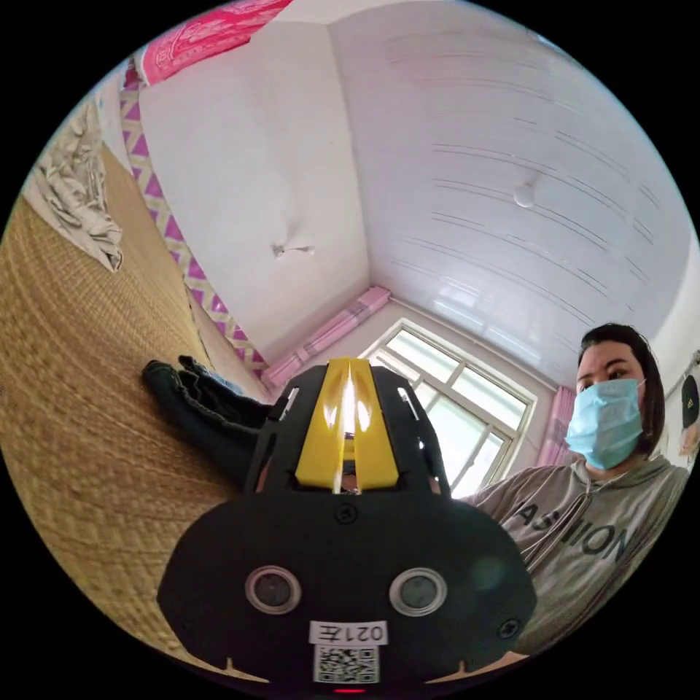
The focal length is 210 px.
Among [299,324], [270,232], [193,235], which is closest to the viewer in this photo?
[193,235]

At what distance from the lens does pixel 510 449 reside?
186.4 centimetres

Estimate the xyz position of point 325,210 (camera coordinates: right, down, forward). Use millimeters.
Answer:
(-324, -1786, 2153)

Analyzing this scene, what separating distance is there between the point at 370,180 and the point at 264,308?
2129mm

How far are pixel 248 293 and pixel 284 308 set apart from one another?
55.3 cm

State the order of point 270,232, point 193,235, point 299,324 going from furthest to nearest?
point 299,324 > point 270,232 > point 193,235

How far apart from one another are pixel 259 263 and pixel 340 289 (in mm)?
1374

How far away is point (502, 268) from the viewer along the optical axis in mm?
1756

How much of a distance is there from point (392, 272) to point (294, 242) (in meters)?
1.574

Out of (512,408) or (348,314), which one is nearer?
(512,408)

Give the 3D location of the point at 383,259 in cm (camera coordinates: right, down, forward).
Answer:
(49.1, -148.8, 295.1)

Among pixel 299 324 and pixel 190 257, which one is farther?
pixel 299 324

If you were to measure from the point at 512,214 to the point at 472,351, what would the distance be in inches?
72.86

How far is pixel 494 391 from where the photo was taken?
2.397 metres

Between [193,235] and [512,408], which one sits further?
[512,408]

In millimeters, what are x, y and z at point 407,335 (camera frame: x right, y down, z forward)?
(868, -318, 3158)

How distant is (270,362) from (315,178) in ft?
8.133

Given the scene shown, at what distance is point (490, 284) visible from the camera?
2005 mm

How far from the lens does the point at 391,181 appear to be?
191.8 cm

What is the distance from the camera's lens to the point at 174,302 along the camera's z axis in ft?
2.150

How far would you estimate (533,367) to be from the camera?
2161 millimetres

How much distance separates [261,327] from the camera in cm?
247.4

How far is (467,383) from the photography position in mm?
2541
